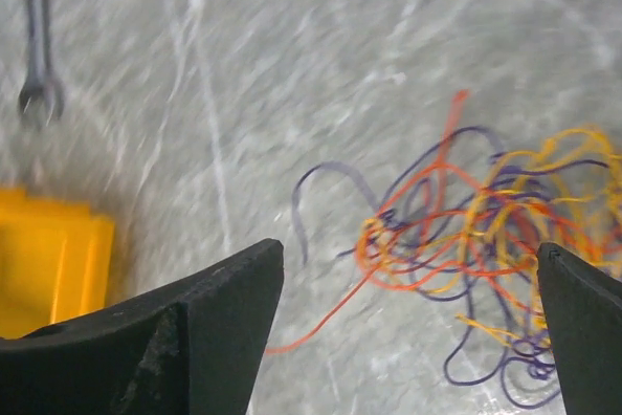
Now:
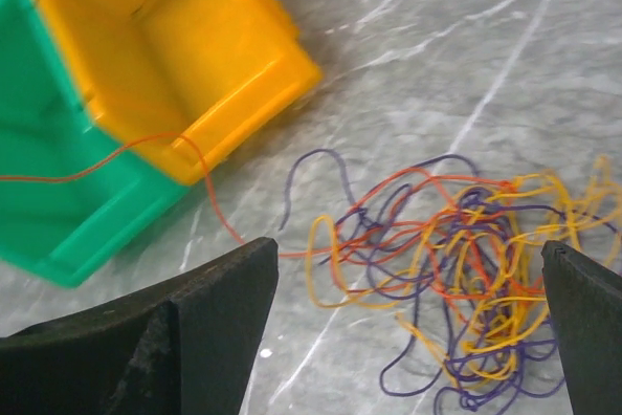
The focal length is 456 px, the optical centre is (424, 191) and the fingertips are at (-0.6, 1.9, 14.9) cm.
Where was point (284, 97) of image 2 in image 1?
[96, 253]
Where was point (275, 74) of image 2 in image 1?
[73, 245]
